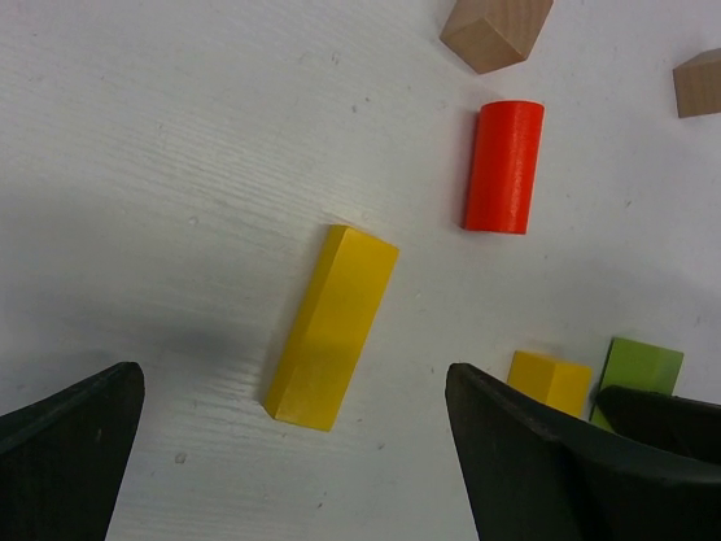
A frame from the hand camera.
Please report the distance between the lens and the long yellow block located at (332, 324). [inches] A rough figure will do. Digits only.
7
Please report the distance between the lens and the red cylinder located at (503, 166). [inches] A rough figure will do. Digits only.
8
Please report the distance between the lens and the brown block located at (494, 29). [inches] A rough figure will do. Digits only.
7
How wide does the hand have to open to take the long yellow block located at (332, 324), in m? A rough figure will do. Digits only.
0.03
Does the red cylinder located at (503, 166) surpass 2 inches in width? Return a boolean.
False
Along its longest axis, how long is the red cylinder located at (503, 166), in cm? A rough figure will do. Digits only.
5
